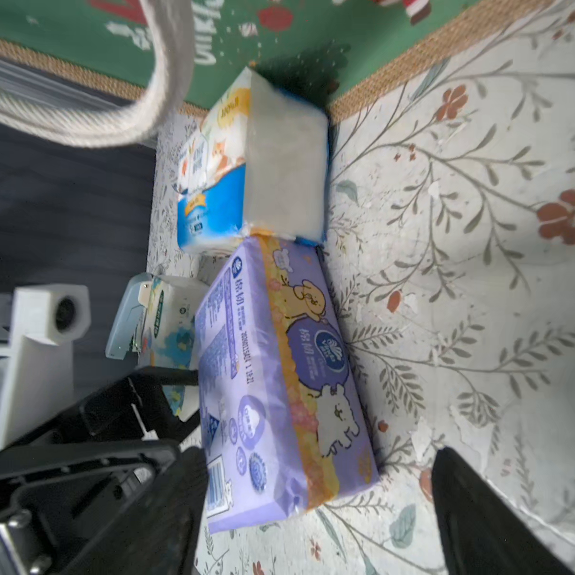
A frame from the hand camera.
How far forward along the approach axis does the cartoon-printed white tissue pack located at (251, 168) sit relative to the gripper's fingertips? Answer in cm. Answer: I'd say 12.7 centimeters.
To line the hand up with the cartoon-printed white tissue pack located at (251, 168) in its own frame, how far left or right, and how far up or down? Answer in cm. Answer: It's 4.2 centimeters to the left and 6.0 centimeters up.
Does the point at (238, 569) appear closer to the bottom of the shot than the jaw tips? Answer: Yes.
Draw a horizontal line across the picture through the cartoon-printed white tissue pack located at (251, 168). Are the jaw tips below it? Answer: Yes.
